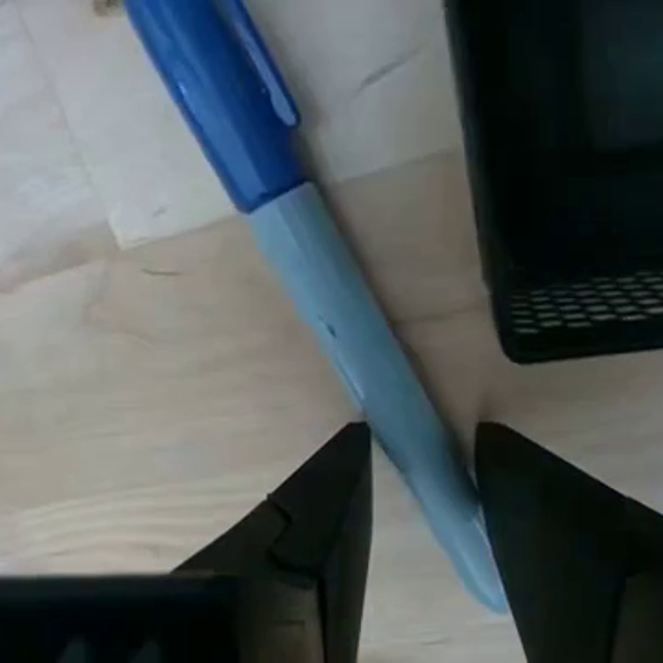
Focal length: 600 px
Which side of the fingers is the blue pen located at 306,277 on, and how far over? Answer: 2.0 centimetres to the left, roughly.
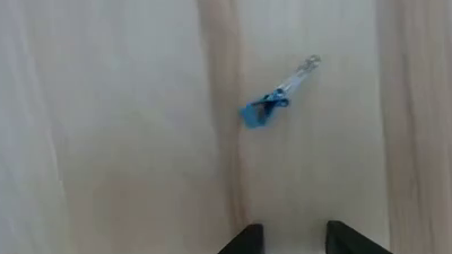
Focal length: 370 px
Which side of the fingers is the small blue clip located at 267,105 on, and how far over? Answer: 0.8 centimetres to the left, roughly.
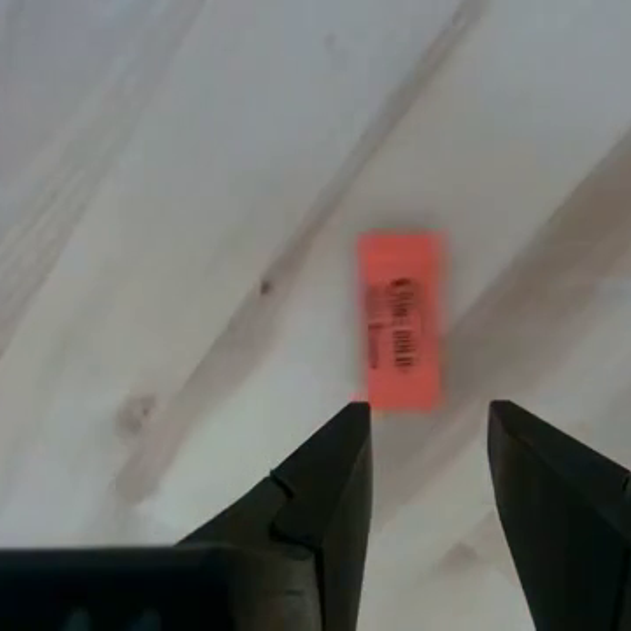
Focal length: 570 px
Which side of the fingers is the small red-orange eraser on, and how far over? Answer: 0.3 centimetres to the left, roughly.
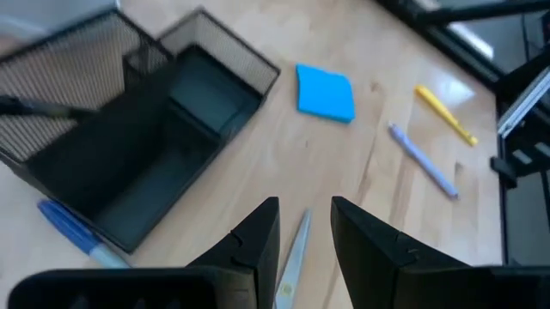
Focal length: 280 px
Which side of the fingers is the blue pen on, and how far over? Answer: 15.3 centimetres to the left, roughly.
